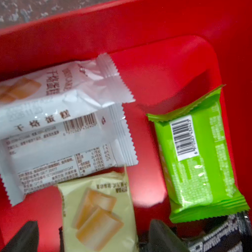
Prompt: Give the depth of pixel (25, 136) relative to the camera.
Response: 3.8 inches

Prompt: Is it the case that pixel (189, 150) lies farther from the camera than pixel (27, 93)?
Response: Yes

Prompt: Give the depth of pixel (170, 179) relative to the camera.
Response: 4.9 inches

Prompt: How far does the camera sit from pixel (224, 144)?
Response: 5.0 inches

